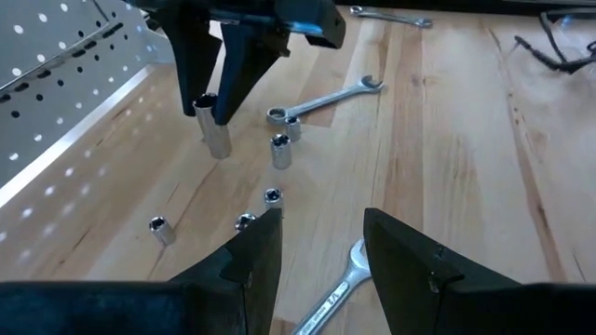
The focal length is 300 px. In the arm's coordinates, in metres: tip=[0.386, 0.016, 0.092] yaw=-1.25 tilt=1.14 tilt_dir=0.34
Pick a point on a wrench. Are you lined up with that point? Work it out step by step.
Wrench: at (331, 298)
Going straight down, the gripper lands at: (325, 317)
Gap right in the picture ≈ 0.006 m
Gap up in the picture ≈ 0.011 m
Picture right, in the arm's axes = (cos(yaw), sin(yaw)) = (cos(-1.25), sin(-1.25)) = (0.315, -0.949)
Picture up, in the arm's axes = (-sin(yaw), cos(yaw)) = (0.949, 0.315)
Move = gap right * picture right + gap up * picture up = 0.006 * (0.315, -0.949) + 0.011 * (0.949, 0.315) = (0.012, -0.002) m
Goal = tip + move = (0.386, 0.016) + (0.012, -0.002) = (0.398, 0.014) m
Distance to move = sqrt(0.012^2 + (-0.002)^2) = 0.012 m
Lined up (within 0.02 m)? 0.012 < 0.02, so yes
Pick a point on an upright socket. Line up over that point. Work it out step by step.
Upright socket: at (214, 140)
Going straight down, the gripper lands at: (325, 317)
Gap right in the picture ≈ -0.084 m
Gap up in the picture ≈ 0.133 m
Picture right, in the arm's axes = (cos(yaw), sin(yaw)) = (cos(-1.25), sin(-1.25)) = (0.315, -0.949)
Picture up, in the arm's axes = (-sin(yaw), cos(yaw)) = (0.949, 0.315)
Move = gap right * picture right + gap up * picture up = -0.084 * (0.315, -0.949) + 0.133 * (0.949, 0.315) = (0.100, 0.122) m
Goal = tip + move = (0.386, 0.016) + (0.100, 0.122) = (0.486, 0.138) m
Distance to move = sqrt(0.100^2 + 0.122^2) = 0.158 m
Lined up before moving (within 0.02 m)? 0.158 >= 0.02, so no
